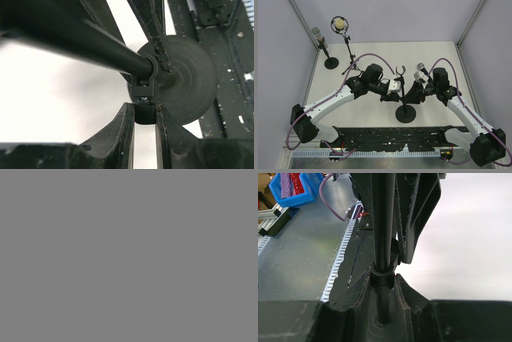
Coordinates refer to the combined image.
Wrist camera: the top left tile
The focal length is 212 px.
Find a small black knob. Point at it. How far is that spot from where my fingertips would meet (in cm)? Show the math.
Where the fingertips would meet: pixel (144, 108), depth ≈ 14.9 cm
Small black knob: pixel (145, 116), depth ≈ 13.5 cm
Ahead = object depth - fingertip depth = 13.5 - 14.9 = -1.4 cm
Right of the fingertips ≈ 0.0 cm
Down from the fingertips ≈ 0.3 cm
Total distance = √(ahead² + right² + down²) = √((-1.4)² + 0.0² + 0.3²) = 1.4 cm
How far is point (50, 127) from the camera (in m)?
0.367
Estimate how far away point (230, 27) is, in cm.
39.7
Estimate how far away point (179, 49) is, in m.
0.264
